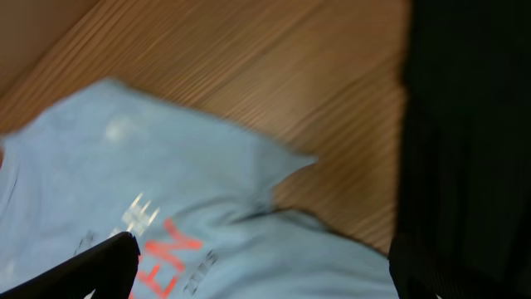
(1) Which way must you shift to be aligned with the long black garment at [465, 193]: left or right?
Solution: Right.
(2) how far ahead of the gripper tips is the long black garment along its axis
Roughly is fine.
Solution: 0.15 m.
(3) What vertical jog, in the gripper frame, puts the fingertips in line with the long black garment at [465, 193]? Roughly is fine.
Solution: Down by 0.08 m.
